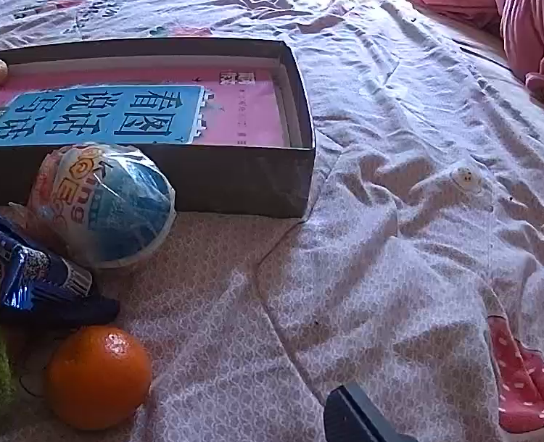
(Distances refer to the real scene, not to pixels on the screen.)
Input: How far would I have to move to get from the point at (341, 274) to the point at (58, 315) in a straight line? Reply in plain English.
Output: The actual distance between the point at (341, 274) and the point at (58, 315) is close to 12.0 cm.
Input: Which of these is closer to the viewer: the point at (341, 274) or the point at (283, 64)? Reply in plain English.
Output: In the depth comparison of the point at (341, 274) and the point at (283, 64), the closer one is the point at (341, 274).
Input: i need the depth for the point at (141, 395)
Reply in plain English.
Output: Looking through the camera, the point at (141, 395) is about 13.3 cm away.
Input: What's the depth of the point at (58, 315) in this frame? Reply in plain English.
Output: From the look of it, the point at (58, 315) is 14.1 cm from the camera.
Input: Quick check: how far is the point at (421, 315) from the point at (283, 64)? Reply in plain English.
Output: A string stretched from the point at (421, 315) to the point at (283, 64) would measure 27.4 cm.
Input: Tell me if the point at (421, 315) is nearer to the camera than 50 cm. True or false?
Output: true
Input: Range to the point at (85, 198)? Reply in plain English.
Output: From the look of it, the point at (85, 198) is 15.8 cm from the camera.
